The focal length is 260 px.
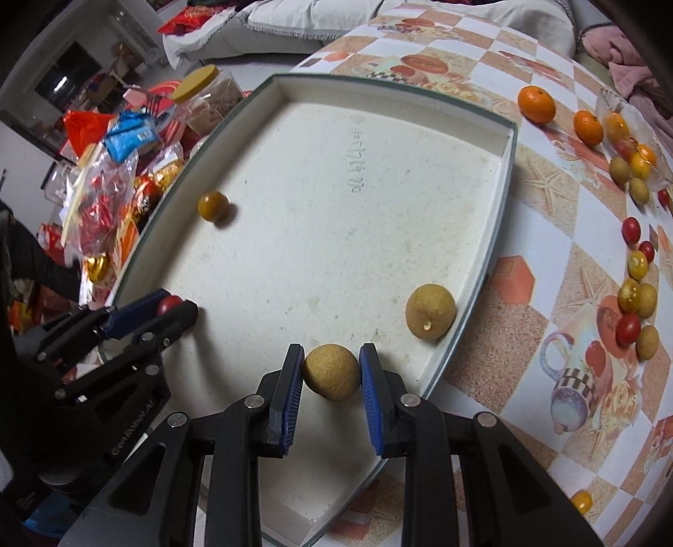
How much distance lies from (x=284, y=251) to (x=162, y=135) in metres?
0.62

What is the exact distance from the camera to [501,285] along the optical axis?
0.13m

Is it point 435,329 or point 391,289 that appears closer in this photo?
point 435,329

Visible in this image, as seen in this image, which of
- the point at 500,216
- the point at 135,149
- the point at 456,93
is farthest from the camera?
the point at 135,149

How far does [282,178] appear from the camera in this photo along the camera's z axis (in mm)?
175

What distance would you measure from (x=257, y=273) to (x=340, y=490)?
0.14 metres

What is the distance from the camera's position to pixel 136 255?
0.16m

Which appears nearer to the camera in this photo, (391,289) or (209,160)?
(391,289)

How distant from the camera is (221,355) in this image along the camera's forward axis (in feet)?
0.50

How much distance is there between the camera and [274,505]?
0.12 m

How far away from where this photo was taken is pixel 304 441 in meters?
0.13

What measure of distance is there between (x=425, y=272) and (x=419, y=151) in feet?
0.30

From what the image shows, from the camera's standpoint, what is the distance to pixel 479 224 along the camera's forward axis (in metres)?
0.14

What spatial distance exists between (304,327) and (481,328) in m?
0.10

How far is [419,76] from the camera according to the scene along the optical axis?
182mm

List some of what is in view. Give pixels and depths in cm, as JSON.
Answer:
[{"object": "tan longan", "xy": [332, 370], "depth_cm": 10.8}, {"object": "tomato", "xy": [213, 205], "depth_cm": 16.3}]

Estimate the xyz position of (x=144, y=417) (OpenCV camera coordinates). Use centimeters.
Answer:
(-7.6, 5.3, 7.5)

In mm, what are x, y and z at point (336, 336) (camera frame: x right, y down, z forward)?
(3, 27, 139)
